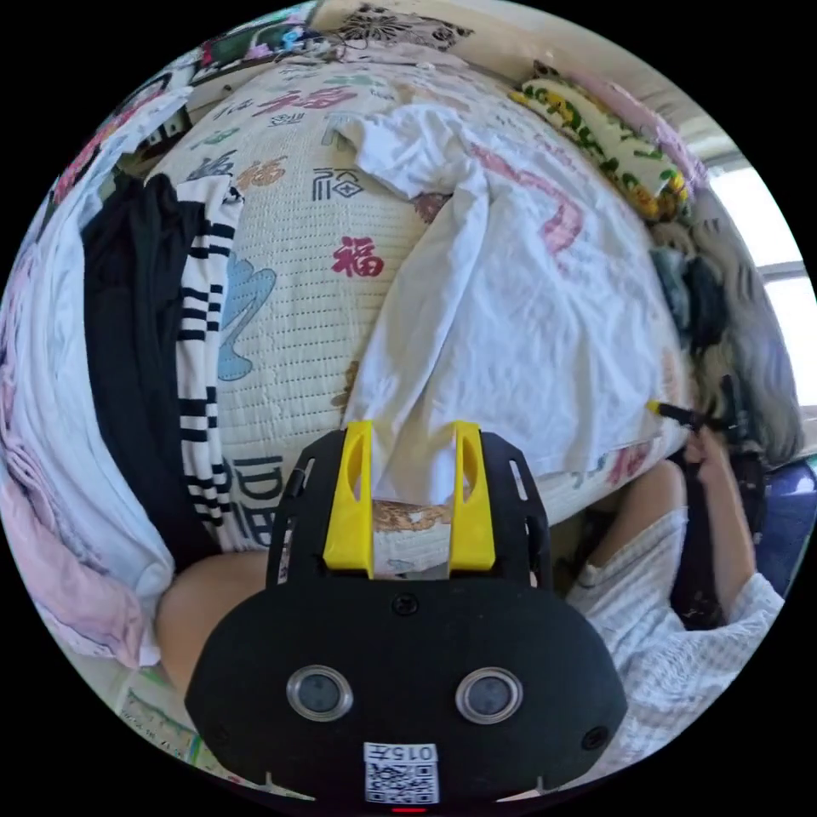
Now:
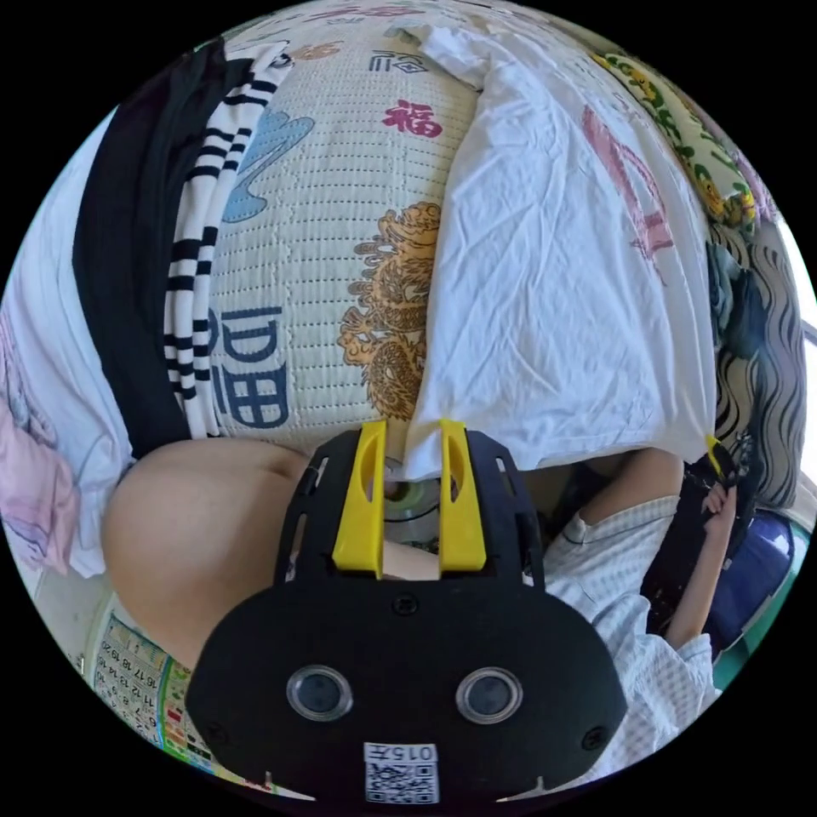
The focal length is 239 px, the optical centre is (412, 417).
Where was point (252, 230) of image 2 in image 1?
[245, 389]
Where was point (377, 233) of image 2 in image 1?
[346, 385]
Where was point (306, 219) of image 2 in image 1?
[288, 380]
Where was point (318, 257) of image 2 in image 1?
[304, 412]
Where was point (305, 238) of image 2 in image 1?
[290, 397]
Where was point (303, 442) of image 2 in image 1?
hidden
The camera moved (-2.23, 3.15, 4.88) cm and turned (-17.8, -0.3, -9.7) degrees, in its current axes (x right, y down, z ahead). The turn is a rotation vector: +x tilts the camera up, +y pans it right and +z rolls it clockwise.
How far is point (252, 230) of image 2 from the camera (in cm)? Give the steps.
In image 1: (245, 389)
Lens distortion: too large to triangulate
Depth ≈ 11.7 cm
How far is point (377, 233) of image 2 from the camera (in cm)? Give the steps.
In image 1: (346, 385)
Lens distortion: too large to triangulate
Depth ≈ 14.2 cm
